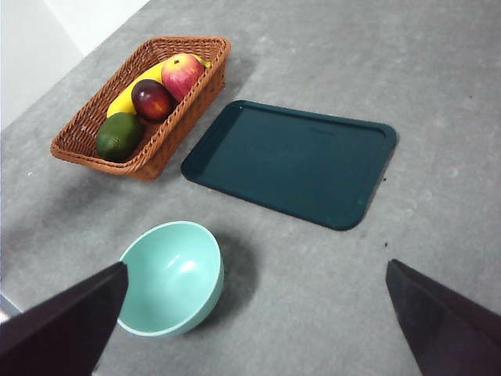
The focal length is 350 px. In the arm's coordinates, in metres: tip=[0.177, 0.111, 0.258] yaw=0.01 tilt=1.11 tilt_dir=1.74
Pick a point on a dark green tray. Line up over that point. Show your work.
Dark green tray: pixel (308, 166)
Where the gripper would land: below the picture
Error right in the picture ≈ -0.001 m
Error up in the picture ≈ 0.257 m
Picture right, in the arm's axes = (cos(yaw), sin(yaw)) = (cos(0.01), sin(0.01)) = (1.000, 0.010)
Picture up, in the arm's axes = (-sin(yaw), cos(yaw)) = (-0.010, 1.000)
Move = error right × picture right + error up × picture up = -0.001 × (1.000, 0.010) + 0.257 × (-0.010, 1.000) = (-0.004, 0.257) m
Goal = tip + move = (0.177, 0.111) + (-0.004, 0.257) = (0.173, 0.368) m
Distance to move = √((-0.004)² + 0.257²) = 0.257 m
Lined up to begin with (within 0.02 m)? 0.257 ≥ 0.02, so no
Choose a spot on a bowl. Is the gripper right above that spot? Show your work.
Bowl: pixel (173, 262)
Where the gripper would land: below the picture
Error right in the picture ≈ -0.170 m
Error up in the picture ≈ 0.143 m
Picture right, in the arm's axes = (cos(yaw), sin(yaw)) = (cos(0.01), sin(0.01)) = (1.000, 0.010)
Picture up, in the arm's axes = (-sin(yaw), cos(yaw)) = (-0.010, 1.000)
Move = error right × picture right + error up × picture up = -0.170 × (1.000, 0.010) + 0.143 × (-0.010, 1.000) = (-0.171, 0.141) m
Goal = tip + move = (0.177, 0.111) + (-0.171, 0.141) = (0.006, 0.252) m
Distance to move = √((-0.171)² + 0.141²) = 0.222 m
Lined up (within 0.02 m)? 0.222 ≥ 0.02, so no
